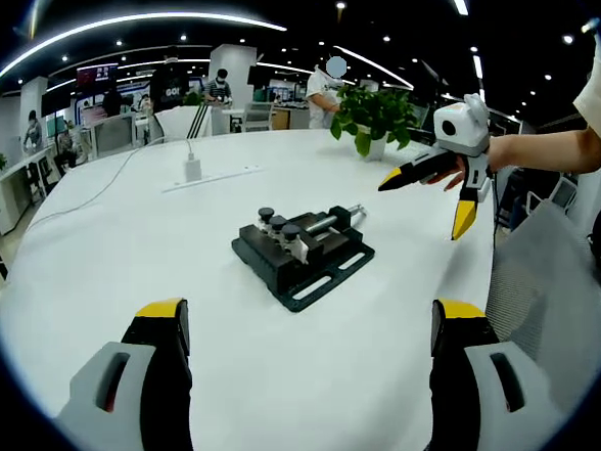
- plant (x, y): x=375, y=126
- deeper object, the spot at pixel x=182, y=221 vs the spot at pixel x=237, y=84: the spot at pixel x=237, y=84
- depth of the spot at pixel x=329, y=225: 29 cm
